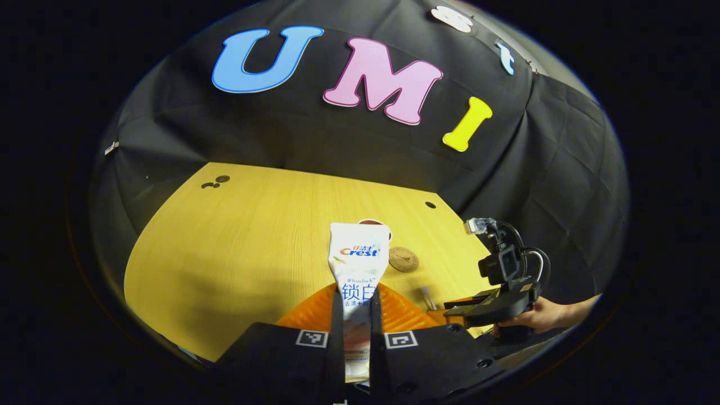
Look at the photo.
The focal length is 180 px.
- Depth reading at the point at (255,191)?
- I'd say 0.482 m.
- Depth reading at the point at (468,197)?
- I'd say 0.905 m.
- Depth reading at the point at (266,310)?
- I'd say 0.226 m.
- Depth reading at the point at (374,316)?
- I'd say 0.087 m.
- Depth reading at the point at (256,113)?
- I'd say 0.422 m.
